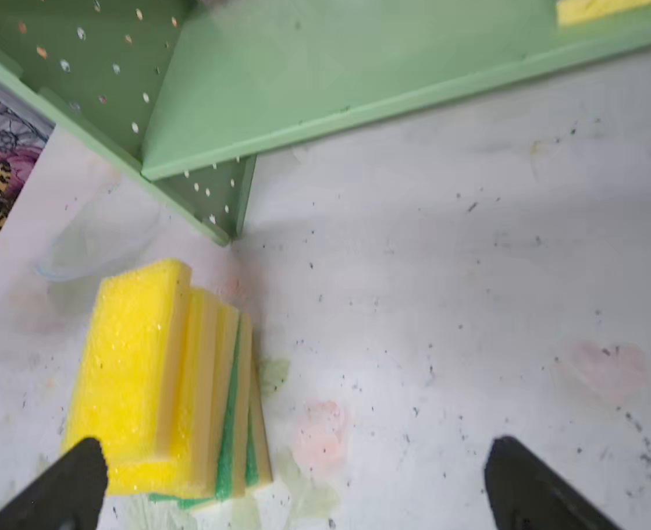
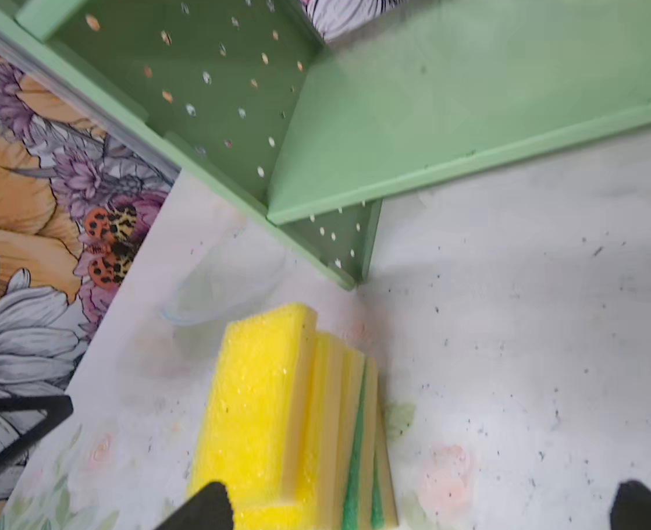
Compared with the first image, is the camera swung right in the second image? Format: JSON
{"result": "no"}
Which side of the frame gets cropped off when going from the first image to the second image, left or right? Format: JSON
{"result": "right"}
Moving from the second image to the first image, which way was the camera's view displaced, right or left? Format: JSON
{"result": "right"}
